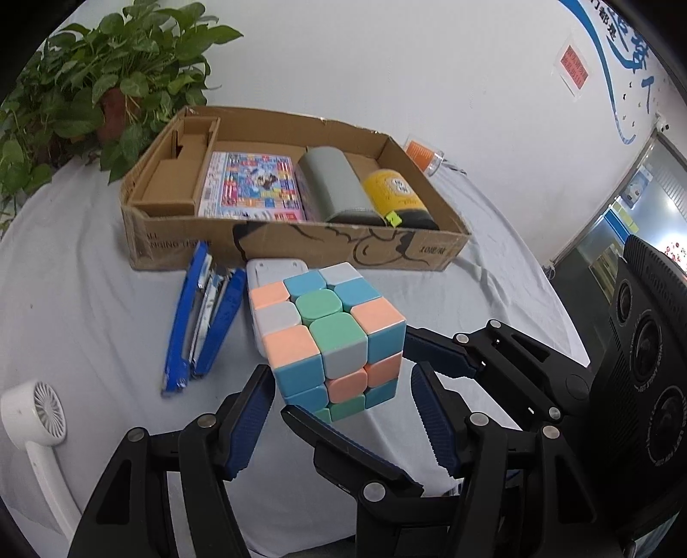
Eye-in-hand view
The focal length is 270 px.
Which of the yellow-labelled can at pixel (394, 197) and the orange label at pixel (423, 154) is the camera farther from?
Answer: It would be the orange label.
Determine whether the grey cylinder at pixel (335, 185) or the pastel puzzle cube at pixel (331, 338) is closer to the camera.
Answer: The closer one is the pastel puzzle cube.
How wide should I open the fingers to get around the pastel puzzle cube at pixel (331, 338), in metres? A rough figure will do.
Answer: It's about 0.06 metres across.
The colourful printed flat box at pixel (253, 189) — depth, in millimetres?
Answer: Maybe 296 millimetres.
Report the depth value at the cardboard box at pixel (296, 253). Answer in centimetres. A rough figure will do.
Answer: Its depth is about 27 centimetres.
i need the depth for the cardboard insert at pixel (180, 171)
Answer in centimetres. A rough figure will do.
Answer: About 26 centimetres from the camera.
